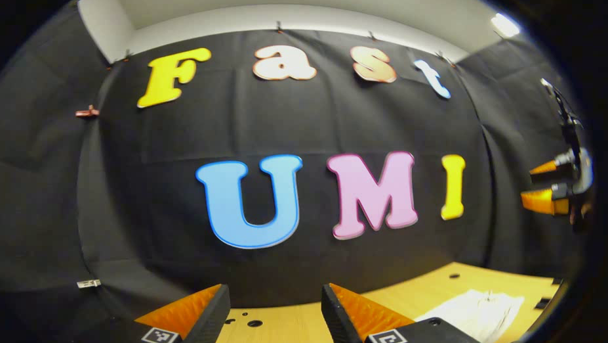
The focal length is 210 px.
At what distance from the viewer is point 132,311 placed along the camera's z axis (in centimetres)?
39.3

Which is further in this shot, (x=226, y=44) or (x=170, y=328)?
(x=226, y=44)

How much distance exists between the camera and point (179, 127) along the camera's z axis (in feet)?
1.913

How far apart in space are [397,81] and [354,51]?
8.15 inches

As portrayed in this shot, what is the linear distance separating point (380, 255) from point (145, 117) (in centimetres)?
101.7

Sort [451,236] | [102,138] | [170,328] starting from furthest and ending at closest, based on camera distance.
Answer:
[451,236] > [102,138] > [170,328]

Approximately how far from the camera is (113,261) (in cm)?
44.5

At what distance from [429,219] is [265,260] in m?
0.621

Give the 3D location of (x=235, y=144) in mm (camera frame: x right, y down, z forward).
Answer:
(-204, -95, 608)

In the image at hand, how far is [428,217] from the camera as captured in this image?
2.223 ft

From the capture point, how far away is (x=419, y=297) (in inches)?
23.21

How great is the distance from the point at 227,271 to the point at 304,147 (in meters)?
0.543

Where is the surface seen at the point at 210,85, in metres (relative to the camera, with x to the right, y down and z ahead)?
(-0.306, -0.343, 0.614)

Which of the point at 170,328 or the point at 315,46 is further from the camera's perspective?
the point at 315,46

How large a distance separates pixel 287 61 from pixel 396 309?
1066mm

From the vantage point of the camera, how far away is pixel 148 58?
1.973 ft

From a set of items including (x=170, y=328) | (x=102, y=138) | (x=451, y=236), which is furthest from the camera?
(x=451, y=236)

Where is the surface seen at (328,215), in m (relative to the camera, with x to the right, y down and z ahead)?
(0.080, 0.154, 0.643)

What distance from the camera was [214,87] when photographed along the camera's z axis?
615 millimetres

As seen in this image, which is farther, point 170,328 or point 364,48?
point 364,48

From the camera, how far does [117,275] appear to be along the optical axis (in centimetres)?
43.1

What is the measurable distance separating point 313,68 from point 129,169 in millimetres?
769

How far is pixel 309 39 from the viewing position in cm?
68.5
